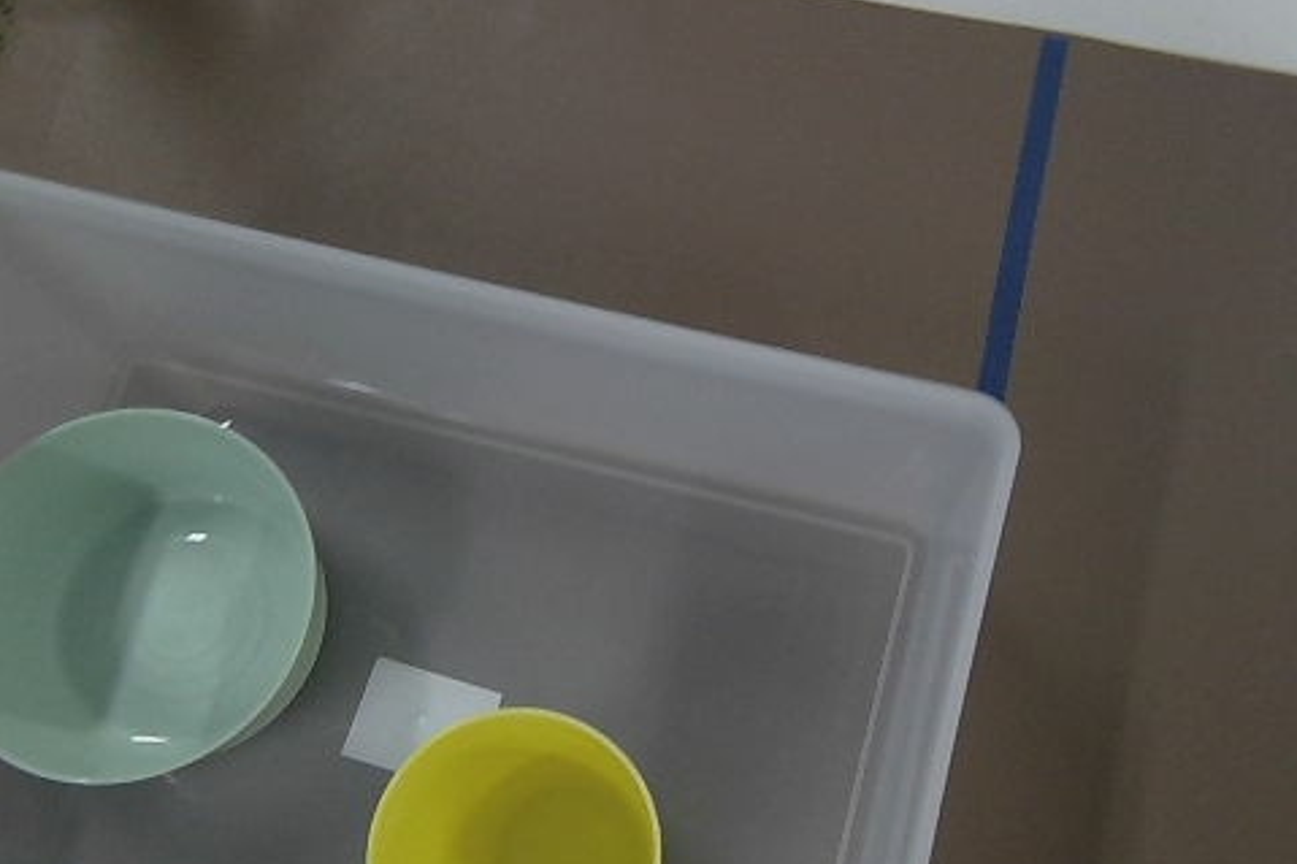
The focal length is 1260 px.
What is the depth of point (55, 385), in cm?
43.2
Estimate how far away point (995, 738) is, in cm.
41.5
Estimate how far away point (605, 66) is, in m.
0.484
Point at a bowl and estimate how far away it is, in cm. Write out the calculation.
Position in the image: (128, 580)
Opposite edges: (65, 427), (178, 766)
Span in pixels = √((178 - 65)² + (766 - 427)²) = 357 px
True span ≈ 11.6 cm
Depth = focal length · true span / span in pixels = 1260 · 11.6 / 357 = 40.9 cm
